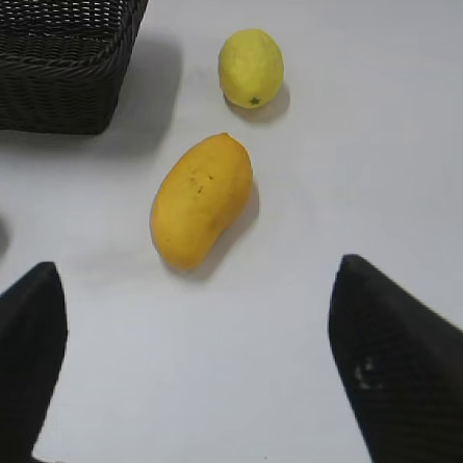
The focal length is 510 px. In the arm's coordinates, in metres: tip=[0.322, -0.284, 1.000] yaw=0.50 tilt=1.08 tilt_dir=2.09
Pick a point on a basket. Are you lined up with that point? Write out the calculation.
Basket: pixel (5, 95)
Where the gripper would land if lowered straight down: below the image
Gap right in the image ≈ -0.156 m
Gap up in the image ≈ 0.262 m
Image right, in the arm's axes = (cos(yaw), sin(yaw)) = (cos(0.50), sin(0.50)) = (0.878, 0.479)
Image up, in the arm's axes = (-sin(yaw), cos(yaw)) = (-0.479, 0.878)
Move = gap right × image right + gap up × image up = -0.156 × (0.878, 0.479) + 0.262 × (-0.479, 0.878) = (-0.262, 0.155) m
New position = tip + move = (0.322, -0.284) + (-0.262, 0.155) = (0.060, -0.129) m
Length of the move = √((-0.262)² + 0.155²) = 0.304 m
Lined up (within 0.02 m)? 0.304 ≥ 0.02, so no
